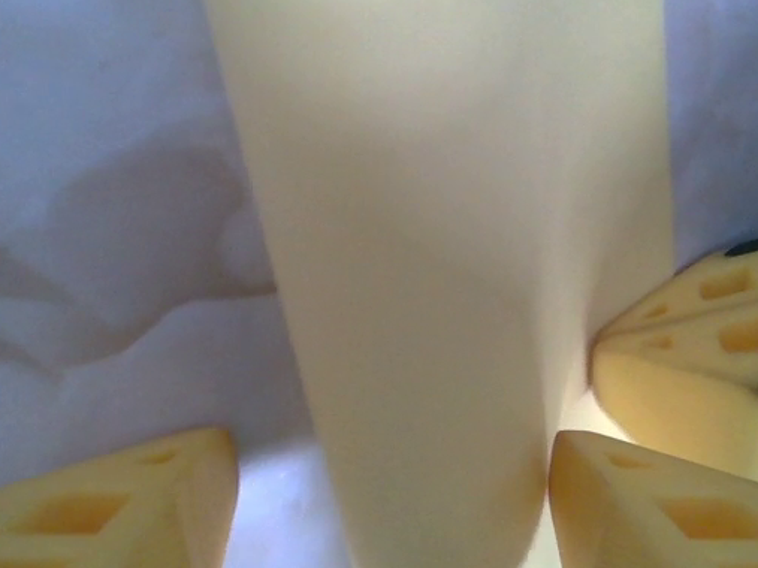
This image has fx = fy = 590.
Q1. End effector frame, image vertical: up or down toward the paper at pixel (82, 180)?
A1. up

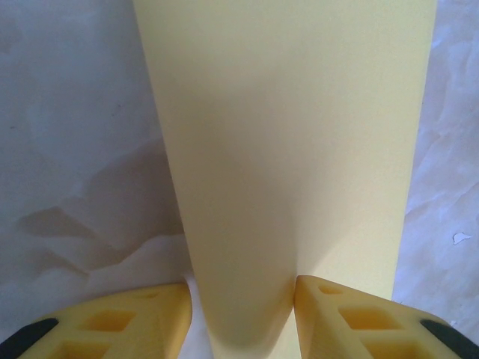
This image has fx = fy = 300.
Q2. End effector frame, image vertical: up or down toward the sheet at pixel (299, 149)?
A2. up

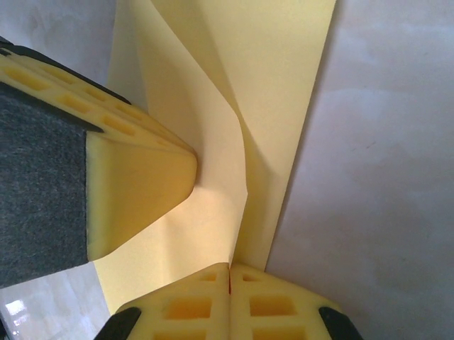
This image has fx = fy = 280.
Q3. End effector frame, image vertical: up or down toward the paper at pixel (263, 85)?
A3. up

